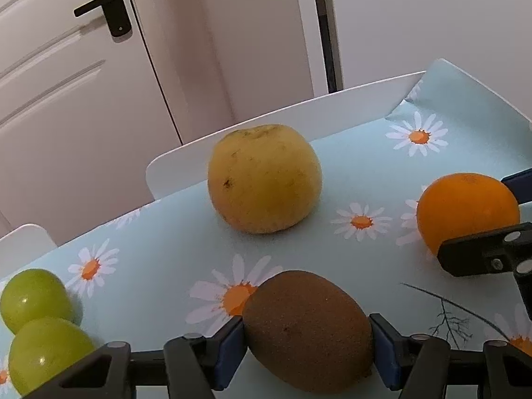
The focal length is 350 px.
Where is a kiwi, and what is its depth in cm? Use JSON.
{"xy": [305, 329], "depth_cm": 12.7}
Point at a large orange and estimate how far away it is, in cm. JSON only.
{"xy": [459, 205], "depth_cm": 16.3}
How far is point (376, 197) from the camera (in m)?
0.238
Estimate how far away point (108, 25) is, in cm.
75.0
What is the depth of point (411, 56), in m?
0.359
